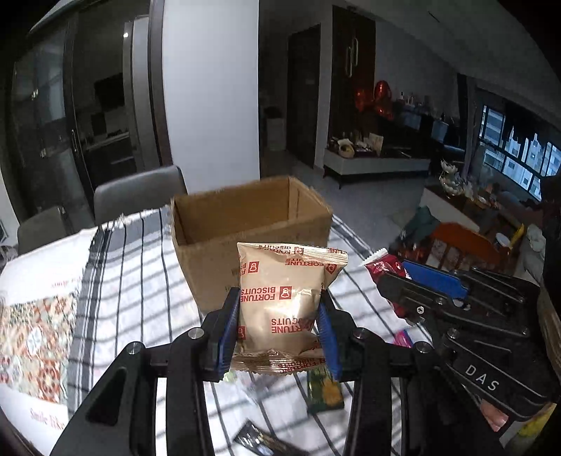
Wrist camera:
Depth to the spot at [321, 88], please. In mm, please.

2143 mm

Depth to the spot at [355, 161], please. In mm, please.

2200 mm

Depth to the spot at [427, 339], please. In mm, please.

287 mm

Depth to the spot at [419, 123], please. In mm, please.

2521 mm

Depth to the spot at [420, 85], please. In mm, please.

2175 mm

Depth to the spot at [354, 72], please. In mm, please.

1855 mm

